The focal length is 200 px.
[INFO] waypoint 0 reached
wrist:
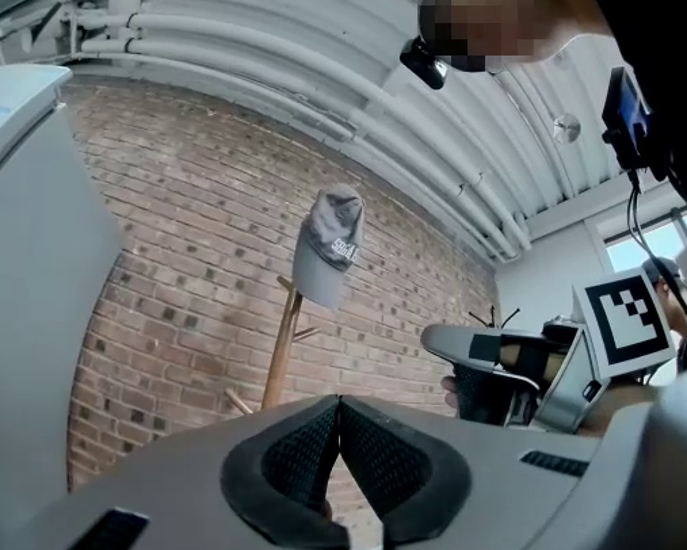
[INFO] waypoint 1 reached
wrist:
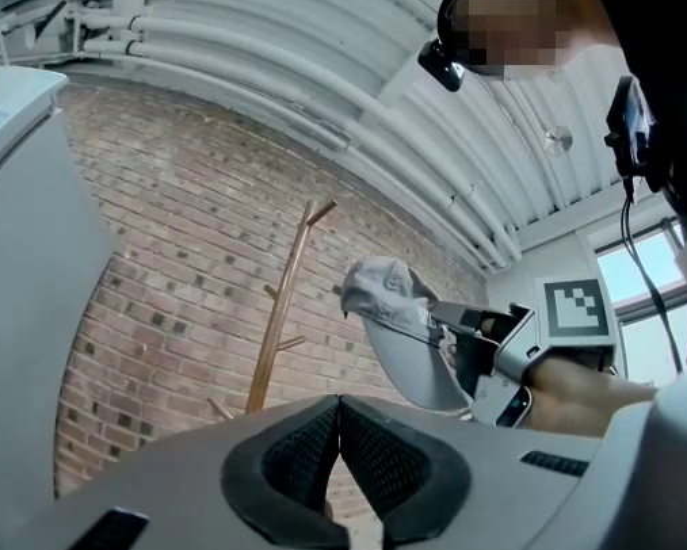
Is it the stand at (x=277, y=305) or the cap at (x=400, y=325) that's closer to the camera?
The cap.
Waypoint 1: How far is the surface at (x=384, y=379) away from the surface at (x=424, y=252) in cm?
99.2 centimeters.
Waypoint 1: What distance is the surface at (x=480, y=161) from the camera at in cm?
140.2 centimeters.
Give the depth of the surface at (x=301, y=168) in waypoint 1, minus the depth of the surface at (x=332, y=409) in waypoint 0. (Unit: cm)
103.5 centimeters.
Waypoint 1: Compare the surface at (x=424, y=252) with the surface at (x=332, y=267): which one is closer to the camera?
The surface at (x=332, y=267).
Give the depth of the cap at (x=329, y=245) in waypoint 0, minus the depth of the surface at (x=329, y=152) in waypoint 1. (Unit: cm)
-91.1 centimeters.
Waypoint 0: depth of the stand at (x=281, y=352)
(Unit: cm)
36.7 centimeters.
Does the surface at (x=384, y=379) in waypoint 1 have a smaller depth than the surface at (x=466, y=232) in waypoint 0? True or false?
True.
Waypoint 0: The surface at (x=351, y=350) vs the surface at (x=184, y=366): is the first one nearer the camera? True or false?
False.
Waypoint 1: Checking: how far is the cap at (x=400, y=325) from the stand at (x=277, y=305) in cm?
29.0 centimeters.
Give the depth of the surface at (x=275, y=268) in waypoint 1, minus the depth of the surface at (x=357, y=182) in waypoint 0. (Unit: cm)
-42.5 centimeters.
